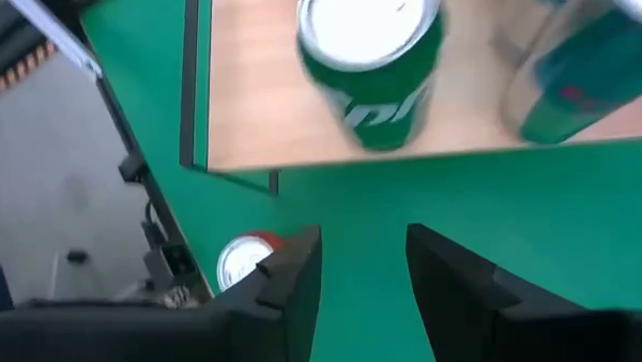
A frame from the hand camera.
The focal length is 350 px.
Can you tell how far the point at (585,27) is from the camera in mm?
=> 123 mm
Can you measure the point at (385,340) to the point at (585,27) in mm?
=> 338 mm
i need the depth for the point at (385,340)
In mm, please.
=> 370 mm
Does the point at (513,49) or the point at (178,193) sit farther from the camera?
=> The point at (178,193)
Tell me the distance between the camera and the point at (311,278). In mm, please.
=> 82 mm
